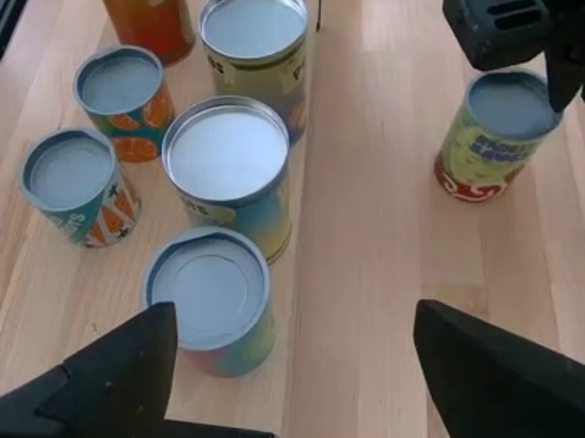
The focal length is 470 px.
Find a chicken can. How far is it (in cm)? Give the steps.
Pixel: (253, 18)
Endpoints: (210, 65), (305, 65)
Size in pixels = 305 - 210 = 95 px
True size ~ 6.1 cm
Depth = focal length * true size / size in pixels = 470 * 6.1 / 95 = 30.2 cm
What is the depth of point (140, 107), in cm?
31.8
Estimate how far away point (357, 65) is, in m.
0.453
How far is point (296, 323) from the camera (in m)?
0.353
